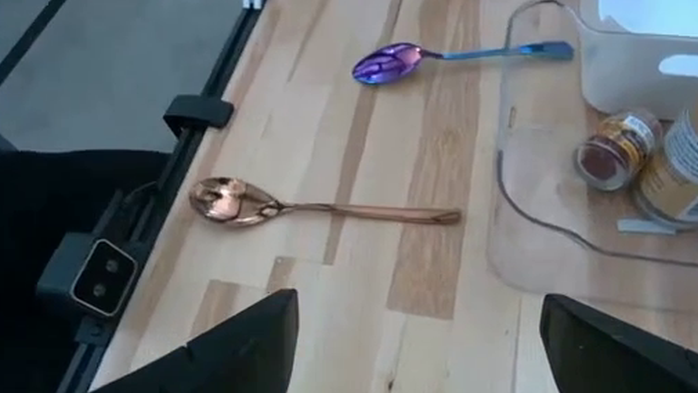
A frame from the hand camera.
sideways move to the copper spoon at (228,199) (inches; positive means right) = -4.8
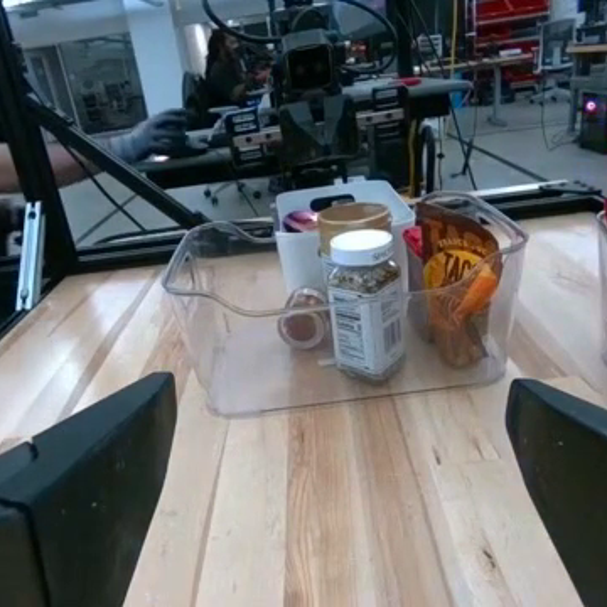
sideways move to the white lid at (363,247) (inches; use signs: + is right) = 1.4
